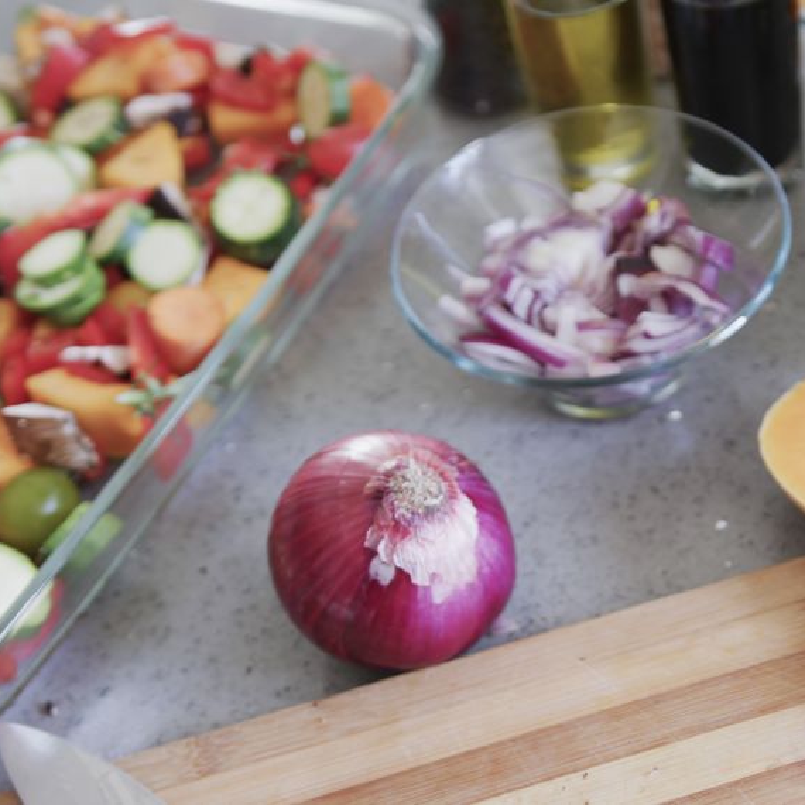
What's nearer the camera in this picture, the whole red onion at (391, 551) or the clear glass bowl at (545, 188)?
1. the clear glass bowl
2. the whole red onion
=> 2
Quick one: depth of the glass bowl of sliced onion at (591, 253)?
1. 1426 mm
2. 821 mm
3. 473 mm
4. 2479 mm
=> 2
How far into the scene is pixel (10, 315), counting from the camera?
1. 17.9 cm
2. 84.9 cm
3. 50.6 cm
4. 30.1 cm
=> 2
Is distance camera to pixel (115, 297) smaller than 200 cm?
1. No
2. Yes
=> 2
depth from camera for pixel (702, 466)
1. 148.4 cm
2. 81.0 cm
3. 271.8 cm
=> 2
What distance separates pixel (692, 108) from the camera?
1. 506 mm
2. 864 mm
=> 2
